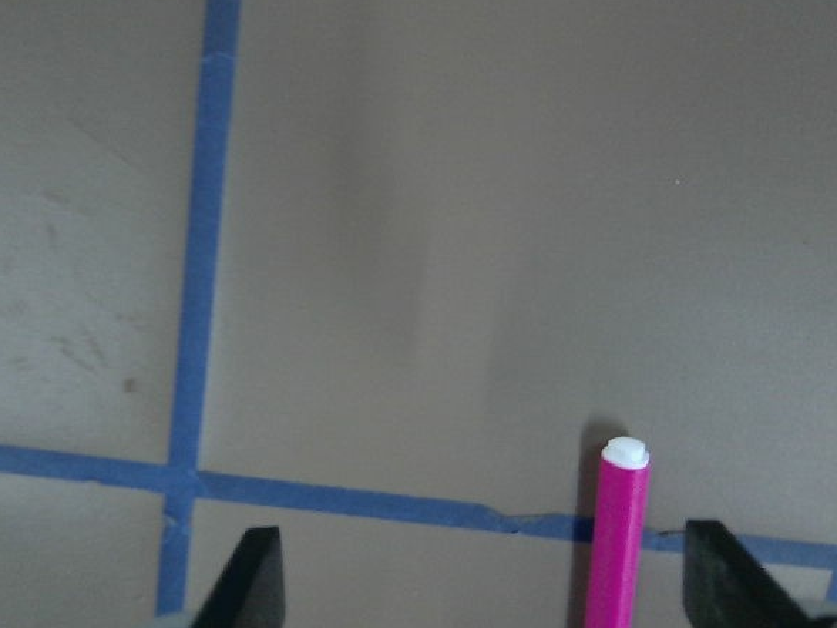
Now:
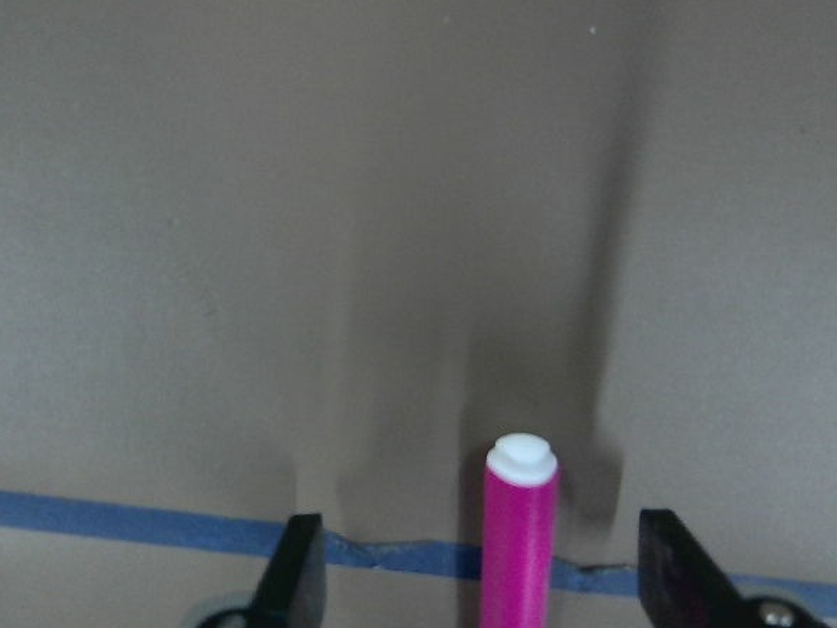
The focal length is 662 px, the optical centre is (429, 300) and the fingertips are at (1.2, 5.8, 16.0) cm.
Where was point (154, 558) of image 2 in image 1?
[365, 528]
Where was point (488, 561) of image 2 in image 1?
[598, 529]
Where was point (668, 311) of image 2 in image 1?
[719, 355]
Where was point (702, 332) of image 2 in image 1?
[741, 368]
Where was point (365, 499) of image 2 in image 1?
[514, 483]
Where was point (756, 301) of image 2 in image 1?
[775, 348]
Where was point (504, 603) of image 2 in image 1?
[610, 563]
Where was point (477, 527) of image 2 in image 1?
[591, 500]
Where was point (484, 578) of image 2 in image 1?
[594, 543]
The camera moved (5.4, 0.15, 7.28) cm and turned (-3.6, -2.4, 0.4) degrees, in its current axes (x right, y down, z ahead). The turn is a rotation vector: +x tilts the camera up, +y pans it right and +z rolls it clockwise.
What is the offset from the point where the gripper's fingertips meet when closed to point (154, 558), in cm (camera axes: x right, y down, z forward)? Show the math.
In image 1: (365, 528)
Lens distortion: small
With the camera's turn undone = (365, 528) rotated by (3.6, 2.4, -0.4) degrees = (395, 482)
Parallax in x = 395 − 154 = 241 px
Pixels from centre = 395 − 429 = -34 px
Depth = (focal length × move right − pixels from centre × move ahead) / parallax = (662 × 5.4 − (-34) × 7.28) / 241 = (3574.8 − (-247.52)) / 241 = 3822.32 / 241 = 15.9 cm
Right of the camera = (x − centre x) × depth / focal length = (154 − 429) × 15.9 / 662 = -6.6 cm
Down from the camera = (y − centre y) × depth / focal length = (558 − 300) × 15.9 / 662 = 6.2 cm
Offset = (right, down, depth) − fingertips = (-6.6, 6.2, 15.9) − (1.2, 5.8, 16.0) = (-7.8, 0.4, -0.1) cm
Would the fingertips close on that exact spot? no
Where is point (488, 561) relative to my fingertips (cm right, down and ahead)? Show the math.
In image 1: (598, 529)
Lens distortion: small
With the camera's turn undone = (598, 529) rotated by (3.6, 2.4, -0.4) degrees = (626, 484)
Parallax in x = 626 − 488 = 138 px
Pixels from centre = 626 − 429 = 197 px
Depth = (focal length × move right − pixels from centre × move ahead) / parallax = (662 × 5.4 − 197 × 7.28) / 138 = (3574.8 − 1434.16) / 138 = 2140.64 / 138 = 15.5 cm
Right of the camera = (x − centre x) × depth / focal length = (488 − 429) × 15.5 / 662 = 1.4 cm
Down from the camera = (y − centre y) × depth / focal length = (561 − 300) × 15.5 / 662 = 6.1 cm
Offset = (right, down, depth) − fingertips = (1.4, 6.1, 15.5) − (1.2, 5.8, 16.0) = (0.2, 0.3, -0.5) cm
Would the fingertips close on that exact spot? yes
